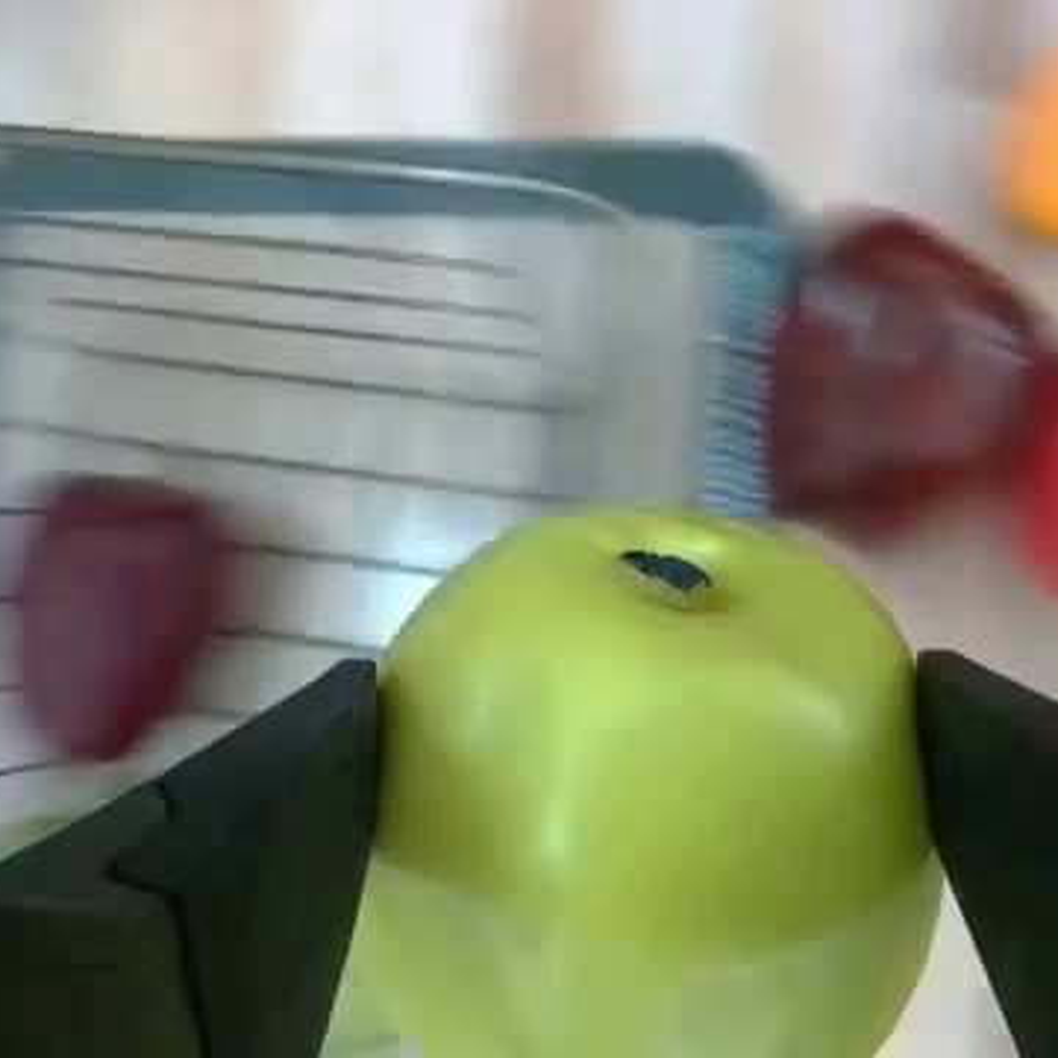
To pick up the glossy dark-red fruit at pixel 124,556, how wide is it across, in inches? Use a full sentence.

A grasp on the glossy dark-red fruit at pixel 124,556 requires a jaw opening of about 2.0 inches.

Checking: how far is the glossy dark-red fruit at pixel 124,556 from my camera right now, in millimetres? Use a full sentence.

The z-distance from the camera to the glossy dark-red fruit at pixel 124,556 is 260 millimetres.

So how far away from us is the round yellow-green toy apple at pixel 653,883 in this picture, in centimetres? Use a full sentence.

The depth of the round yellow-green toy apple at pixel 653,883 is 8.7 centimetres.

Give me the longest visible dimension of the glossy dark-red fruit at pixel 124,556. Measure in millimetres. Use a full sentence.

The actual length of the glossy dark-red fruit at pixel 124,556 is close to 80 millimetres.

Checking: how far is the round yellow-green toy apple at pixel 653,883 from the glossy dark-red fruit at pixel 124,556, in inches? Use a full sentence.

Between the round yellow-green toy apple at pixel 653,883 and the glossy dark-red fruit at pixel 124,556, the distance is 8.5 inches.

